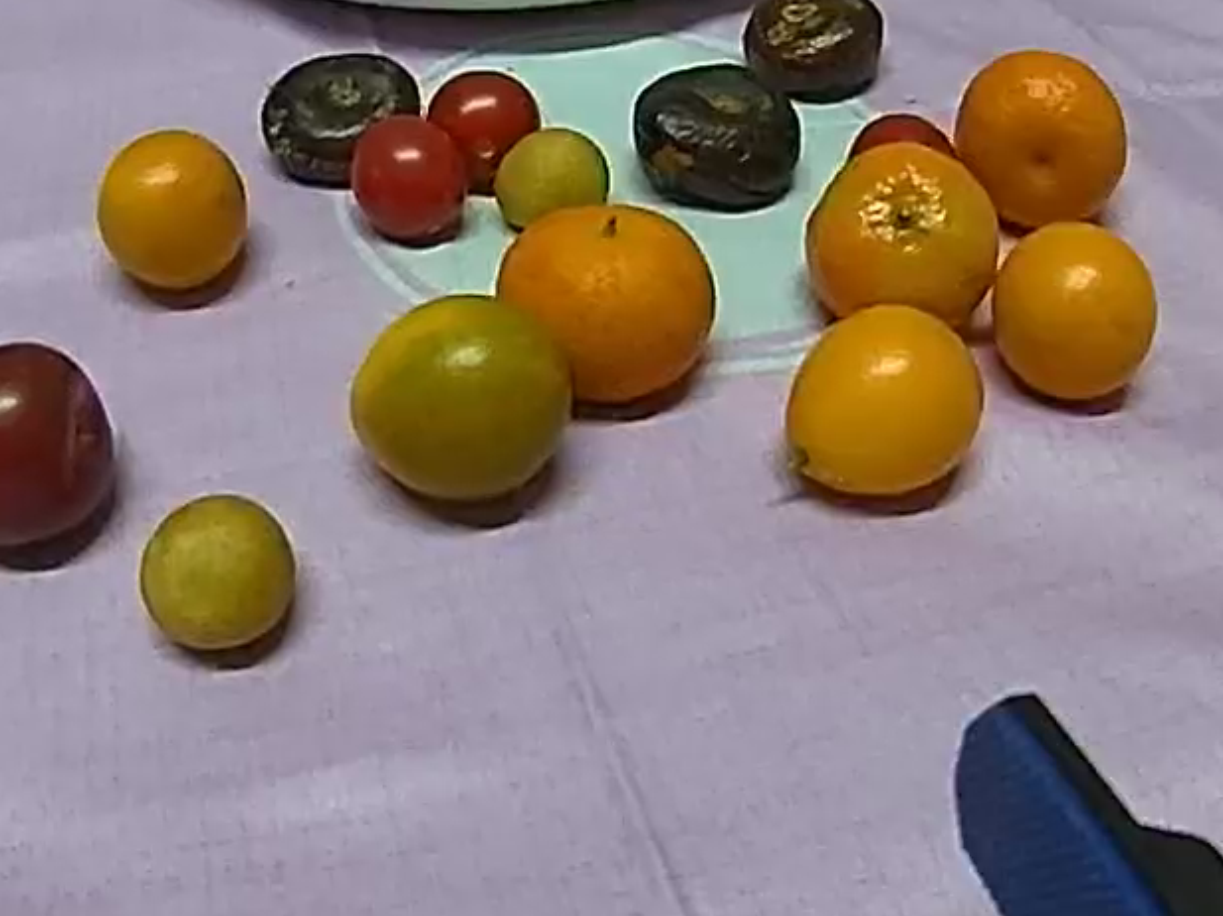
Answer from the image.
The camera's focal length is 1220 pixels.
I'd like to know the width of the yellow-green fruit at (x=217, y=577). Answer in cm.
2.6
What's the range from the camera to the small orange at (x=1075, y=308) in cm?
22.2
